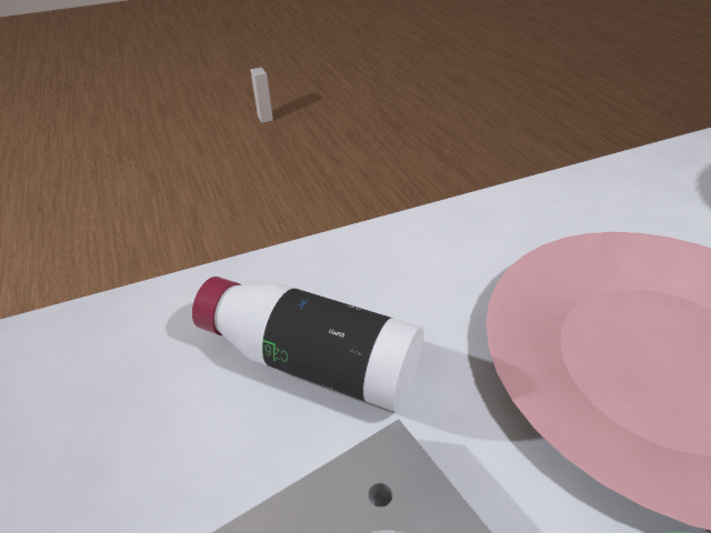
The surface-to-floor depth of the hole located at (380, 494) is 1.2 centimetres.
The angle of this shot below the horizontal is 42 degrees.
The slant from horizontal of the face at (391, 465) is 0 degrees.
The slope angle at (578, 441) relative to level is 14 degrees.
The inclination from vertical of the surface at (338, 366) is 27 degrees.
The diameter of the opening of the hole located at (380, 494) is 1.0 centimetres.
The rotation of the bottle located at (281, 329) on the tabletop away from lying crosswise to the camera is 24 degrees.
